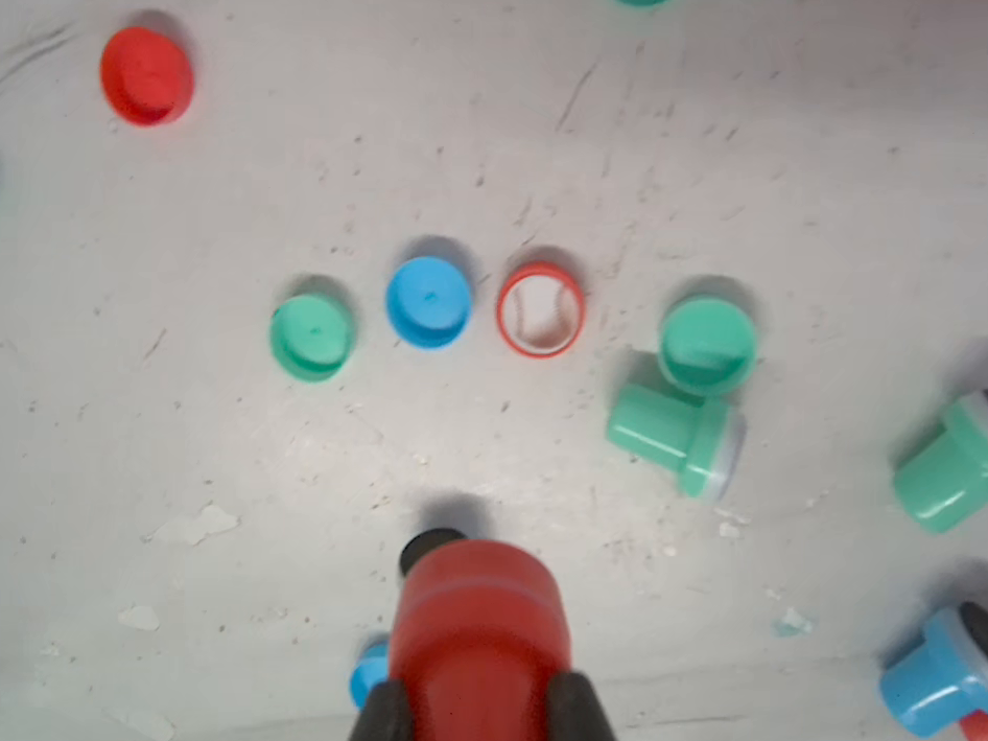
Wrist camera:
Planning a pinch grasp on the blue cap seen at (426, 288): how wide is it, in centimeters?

around 2.6 centimeters

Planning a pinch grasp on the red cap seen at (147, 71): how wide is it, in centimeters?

around 2.9 centimeters

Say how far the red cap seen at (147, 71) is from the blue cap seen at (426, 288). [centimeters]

around 10.5 centimeters

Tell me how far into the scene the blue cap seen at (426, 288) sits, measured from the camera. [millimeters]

around 214 millimeters

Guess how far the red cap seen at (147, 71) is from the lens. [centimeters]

around 21.4 centimeters

